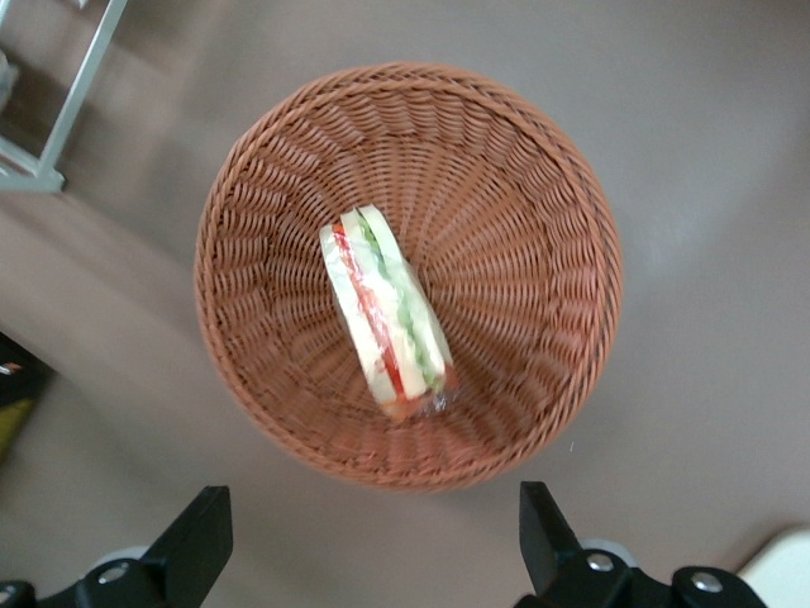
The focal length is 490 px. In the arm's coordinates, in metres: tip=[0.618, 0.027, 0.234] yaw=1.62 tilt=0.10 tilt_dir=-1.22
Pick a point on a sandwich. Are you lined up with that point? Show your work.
Sandwich: at (386, 317)
Where the gripper would land: (415, 336)
Offset right in the image ≈ -0.019 m
Offset up in the image ≈ 0.013 m
Image right, in the arm's axes = (cos(yaw), sin(yaw)) = (cos(1.62), sin(1.62)) = (-0.049, 0.999)
Image up, in the arm's axes = (-sin(yaw), cos(yaw)) = (-0.999, -0.049)
Move = offset right × image right + offset up × image up = -0.019 × (-0.049, 0.999) + 0.013 × (-0.999, -0.049) = (-0.012, -0.020) m
Goal = tip + move = (0.618, 0.027) + (-0.012, -0.020) = (0.606, 0.007) m
Length of the move = √((-0.012)² + (-0.020)²) = 0.023 m
Lined up (within 0.02 m)? 0.023 ≥ 0.02, so no
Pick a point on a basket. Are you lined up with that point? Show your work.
Basket: at (533, 253)
Where the gripper would land: (415, 336)
Offset right in the image ≈ 0.085 m
Offset up in the image ≈ 0.052 m
Image right, in the arm's axes = (cos(yaw), sin(yaw)) = (cos(1.62), sin(1.62)) = (-0.049, 0.999)
Image up, in the arm's axes = (-sin(yaw), cos(yaw)) = (-0.999, -0.049)
Move = offset right × image right + offset up × image up = 0.085 × (-0.049, 0.999) + 0.052 × (-0.999, -0.049) = (-0.056, 0.082) m
Goal = tip + move = (0.618, 0.027) + (-0.056, 0.082) = (0.562, 0.109) m
Length of the move = √((-0.056)² + 0.082²) = 0.099 m
Lined up (within 0.02 m)? 0.099 ≥ 0.02, so no
